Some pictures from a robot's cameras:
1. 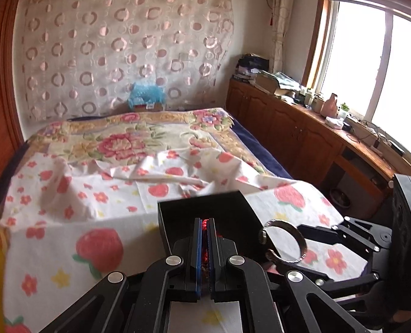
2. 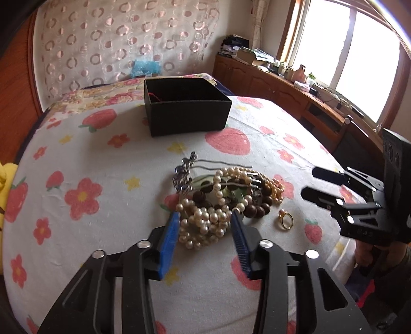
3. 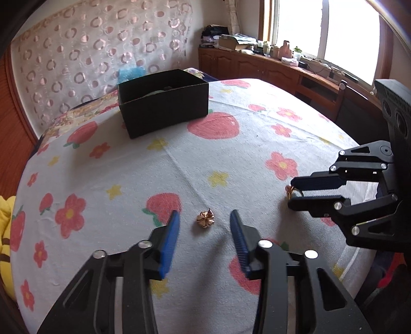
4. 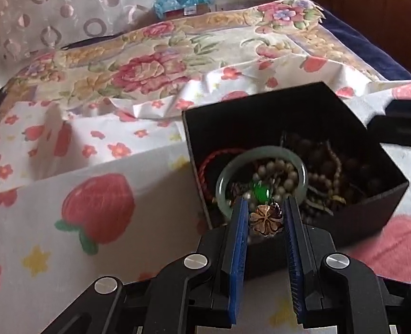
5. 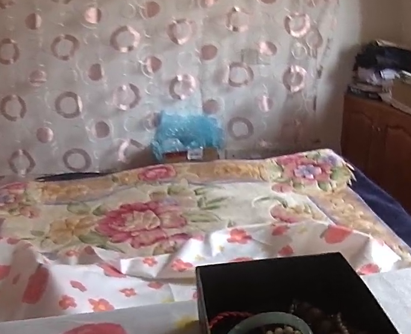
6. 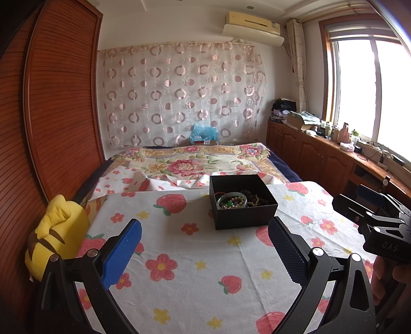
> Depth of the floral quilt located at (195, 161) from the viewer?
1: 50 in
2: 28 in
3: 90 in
1
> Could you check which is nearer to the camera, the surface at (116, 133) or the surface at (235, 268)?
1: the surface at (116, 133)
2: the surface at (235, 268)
2
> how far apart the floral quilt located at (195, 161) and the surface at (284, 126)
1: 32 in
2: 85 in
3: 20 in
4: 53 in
4
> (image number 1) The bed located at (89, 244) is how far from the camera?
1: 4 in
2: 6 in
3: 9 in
3
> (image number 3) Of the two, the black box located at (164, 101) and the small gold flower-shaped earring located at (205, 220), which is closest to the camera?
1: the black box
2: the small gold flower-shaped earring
2
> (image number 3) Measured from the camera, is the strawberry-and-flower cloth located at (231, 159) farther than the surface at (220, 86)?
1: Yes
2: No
2
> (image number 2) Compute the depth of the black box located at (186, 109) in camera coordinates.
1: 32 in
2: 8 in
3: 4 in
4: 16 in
2
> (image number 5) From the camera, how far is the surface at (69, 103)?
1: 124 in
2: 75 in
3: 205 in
2
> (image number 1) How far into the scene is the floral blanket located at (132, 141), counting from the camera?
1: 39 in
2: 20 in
1
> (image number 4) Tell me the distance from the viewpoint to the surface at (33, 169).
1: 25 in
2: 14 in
1
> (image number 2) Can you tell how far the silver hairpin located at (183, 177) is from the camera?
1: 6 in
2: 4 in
1
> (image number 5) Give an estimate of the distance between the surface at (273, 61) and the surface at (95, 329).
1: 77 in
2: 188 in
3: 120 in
1
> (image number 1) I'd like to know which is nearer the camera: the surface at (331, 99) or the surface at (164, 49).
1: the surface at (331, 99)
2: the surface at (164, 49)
1
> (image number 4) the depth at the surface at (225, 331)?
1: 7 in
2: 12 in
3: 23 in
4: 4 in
1
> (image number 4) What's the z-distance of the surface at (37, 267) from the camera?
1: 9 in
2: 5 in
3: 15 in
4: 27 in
1
